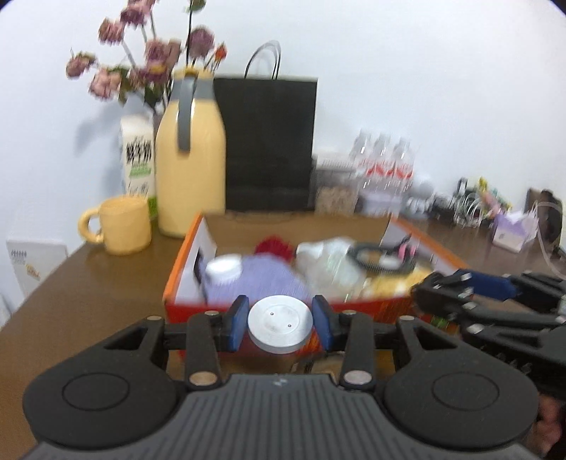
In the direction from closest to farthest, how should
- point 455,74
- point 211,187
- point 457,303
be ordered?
1. point 457,303
2. point 211,187
3. point 455,74

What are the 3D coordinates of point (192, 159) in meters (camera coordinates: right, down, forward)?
(-0.152, -0.132, 0.424)

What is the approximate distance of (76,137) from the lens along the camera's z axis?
58.8cm

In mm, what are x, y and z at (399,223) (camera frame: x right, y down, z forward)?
(200, -21, 414)

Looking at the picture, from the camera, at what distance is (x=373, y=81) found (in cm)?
61.8

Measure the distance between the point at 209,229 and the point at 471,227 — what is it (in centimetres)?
77.9

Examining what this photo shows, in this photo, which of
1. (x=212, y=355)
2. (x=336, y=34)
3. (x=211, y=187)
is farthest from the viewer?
(x=336, y=34)

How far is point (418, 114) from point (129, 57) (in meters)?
0.86

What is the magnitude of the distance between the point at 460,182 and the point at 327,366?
829 mm

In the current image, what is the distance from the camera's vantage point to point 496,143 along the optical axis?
0.70 metres

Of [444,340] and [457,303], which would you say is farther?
[457,303]

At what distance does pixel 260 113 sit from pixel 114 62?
486 millimetres

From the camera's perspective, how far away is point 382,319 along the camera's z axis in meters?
0.22

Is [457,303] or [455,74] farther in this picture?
[455,74]

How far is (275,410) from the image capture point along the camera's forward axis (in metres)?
0.05

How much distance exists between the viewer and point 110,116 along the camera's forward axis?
58.5cm

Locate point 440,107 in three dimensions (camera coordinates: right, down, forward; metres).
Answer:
(0.505, -0.408, 0.652)

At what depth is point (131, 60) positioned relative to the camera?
1.644 ft

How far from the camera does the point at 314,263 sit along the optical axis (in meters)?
0.29

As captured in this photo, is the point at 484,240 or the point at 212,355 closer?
the point at 212,355

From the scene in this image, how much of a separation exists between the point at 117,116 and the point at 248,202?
470 mm

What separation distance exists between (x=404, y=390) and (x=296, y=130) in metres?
0.57

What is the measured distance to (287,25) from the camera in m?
0.54
